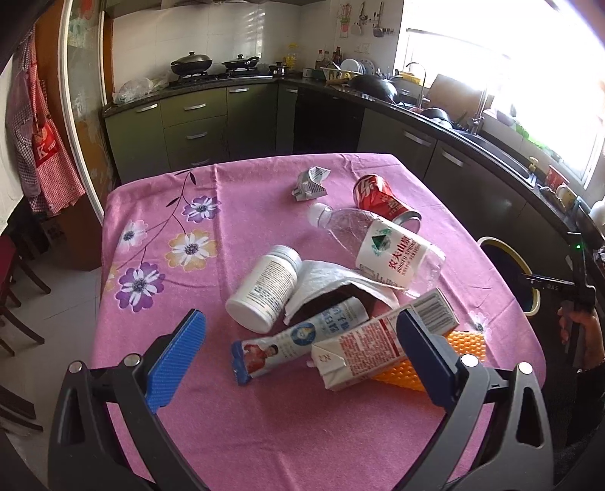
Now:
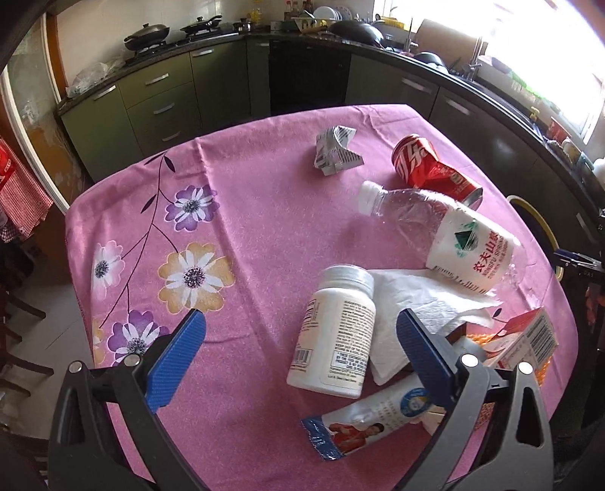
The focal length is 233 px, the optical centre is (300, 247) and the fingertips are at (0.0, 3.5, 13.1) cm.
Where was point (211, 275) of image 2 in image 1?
[203, 249]
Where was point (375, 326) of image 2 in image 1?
[294, 287]
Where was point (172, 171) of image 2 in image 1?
[193, 184]
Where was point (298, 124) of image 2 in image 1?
[290, 163]
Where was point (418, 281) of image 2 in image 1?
[336, 266]
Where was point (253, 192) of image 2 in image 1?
[244, 205]
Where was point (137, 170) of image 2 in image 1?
[169, 178]
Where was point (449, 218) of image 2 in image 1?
[371, 227]
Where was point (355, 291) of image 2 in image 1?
[283, 259]
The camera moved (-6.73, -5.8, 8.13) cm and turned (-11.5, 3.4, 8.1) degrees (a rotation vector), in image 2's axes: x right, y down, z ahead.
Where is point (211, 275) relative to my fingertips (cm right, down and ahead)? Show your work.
In image 1: (203, 249)
Lens distortion: small
Corrected for the turn = (203, 249) rotated by (11.5, -3.4, -8.1) degrees = (183, 217)
Disparity in y = 217 - 275 = -58 px
Pixels from centre = 217 - 247 = -30 px
Depth = (focal length * move down - pixels from centre * move ahead) / disparity = (233 * (-5.8) - (-30) * 8.13) / (-58) = (-1351.4 - (-243.9)) / (-58) = -1107.5 / (-58) = 19.1 cm
Right of the camera ≈ -7.7 cm
Down from the camera ≈ 2.4 cm
Offset = (right, down, depth) - fingertips = (-7.7, 2.4, 19.1) - (0.0, 3.5, 13.1) = (-7.7, -1.1, 6.0) cm
If I closed now, would that point be between the fingertips? no
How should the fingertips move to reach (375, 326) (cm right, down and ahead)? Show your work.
In image 1: (294, 287)
Lens distortion: small
Corrected for the turn = (294, 287) rotated by (11.5, -3.4, -8.1) degrees = (283, 241)
Disparity in x = 283 - 375 = -92 px
Pixels from centre = 283 - 300 = -17 px
Depth = (focal length * move right - pixels from centre * move ahead) / disparity = (233 * (-6.73) - (-17) * 8.13) / (-92) = (-1568.09 - (-138.21)) / (-92) = -1429.88 / (-92) = 15.5 cm
Right of the camera ≈ 5.4 cm
Down from the camera ≈ 5.7 cm
Offset = (right, down, depth) - fingertips = (5.4, 5.7, 15.5) - (0.0, 3.5, 13.1) = (5.4, 2.2, 2.4) cm
If I closed now, would that point be between the fingertips? no
